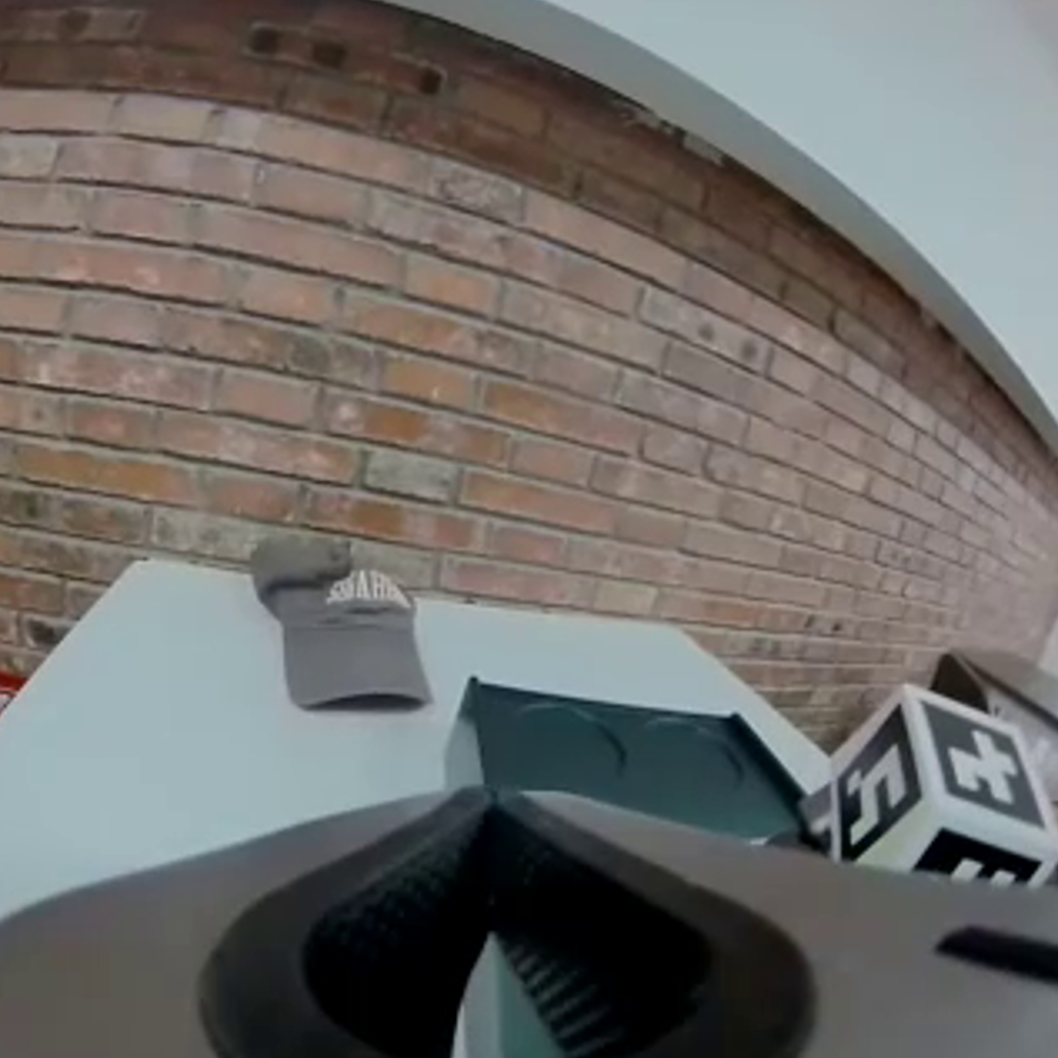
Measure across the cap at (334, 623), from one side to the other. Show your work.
Real span ≈ 12.1 cm
Edge pixels: (284, 633), (412, 608)
Span in the image = √((412 - 284)² + (633 - 608)²) = 130 px
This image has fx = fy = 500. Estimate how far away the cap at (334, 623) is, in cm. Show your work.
Distance from the camera = focal length × real span / span in the image = 500 × 12.1 / 130 = 46.5 cm
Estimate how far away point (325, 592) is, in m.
0.45
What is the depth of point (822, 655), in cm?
97.4
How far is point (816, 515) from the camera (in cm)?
82.6
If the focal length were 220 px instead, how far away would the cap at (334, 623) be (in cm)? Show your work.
Distance from the camera = focal length × real span / span in the image = 220 × 12.1 / 130 = 20.5 cm
